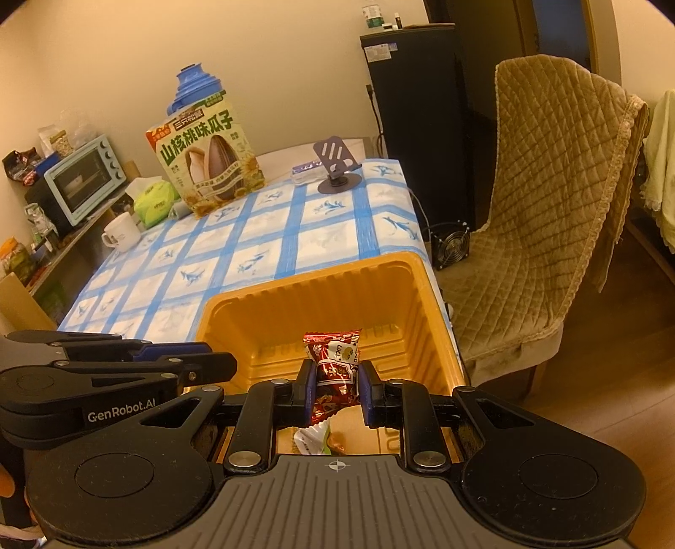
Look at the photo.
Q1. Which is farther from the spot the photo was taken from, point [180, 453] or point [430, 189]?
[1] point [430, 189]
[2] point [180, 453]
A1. [1] point [430, 189]

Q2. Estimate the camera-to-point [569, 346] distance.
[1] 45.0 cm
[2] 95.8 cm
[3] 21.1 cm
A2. [2] 95.8 cm

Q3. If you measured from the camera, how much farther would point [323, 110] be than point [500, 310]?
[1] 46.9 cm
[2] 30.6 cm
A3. [1] 46.9 cm

